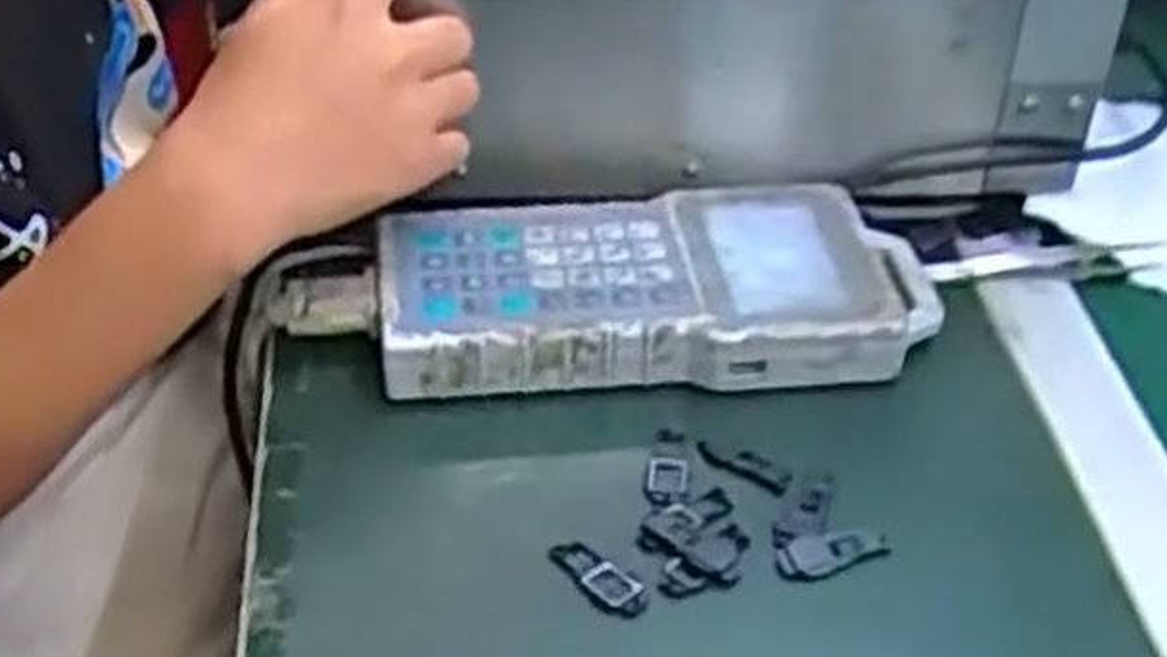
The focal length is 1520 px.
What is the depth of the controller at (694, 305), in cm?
62.3
